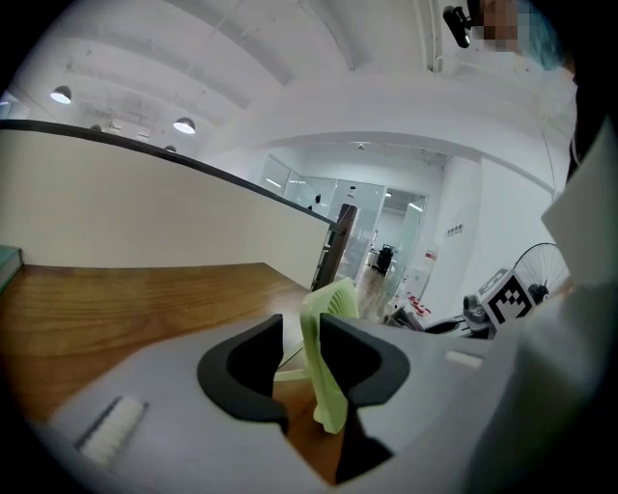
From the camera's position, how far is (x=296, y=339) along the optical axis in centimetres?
24.3

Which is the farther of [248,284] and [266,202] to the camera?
[266,202]

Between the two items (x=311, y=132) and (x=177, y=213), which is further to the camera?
(x=311, y=132)

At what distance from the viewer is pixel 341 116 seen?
60.67 inches

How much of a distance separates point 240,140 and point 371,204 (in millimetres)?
3482

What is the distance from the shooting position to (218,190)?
13.89 inches

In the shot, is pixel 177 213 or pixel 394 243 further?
pixel 394 243

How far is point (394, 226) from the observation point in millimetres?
3732

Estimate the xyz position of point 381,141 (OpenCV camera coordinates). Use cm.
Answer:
(94.7, -129.5, 145.7)

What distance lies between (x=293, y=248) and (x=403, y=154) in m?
3.77

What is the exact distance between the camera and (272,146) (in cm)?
246.0

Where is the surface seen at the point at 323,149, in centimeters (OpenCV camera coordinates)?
(50.6, -280.5, 376.0)

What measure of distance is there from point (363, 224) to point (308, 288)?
2896 millimetres

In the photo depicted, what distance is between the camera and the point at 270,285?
415 millimetres

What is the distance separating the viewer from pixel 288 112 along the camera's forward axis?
2.06m

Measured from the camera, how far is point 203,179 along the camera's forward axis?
309mm

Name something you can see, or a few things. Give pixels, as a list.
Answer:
- fan (326, 370)

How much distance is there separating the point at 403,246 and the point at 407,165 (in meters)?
1.95
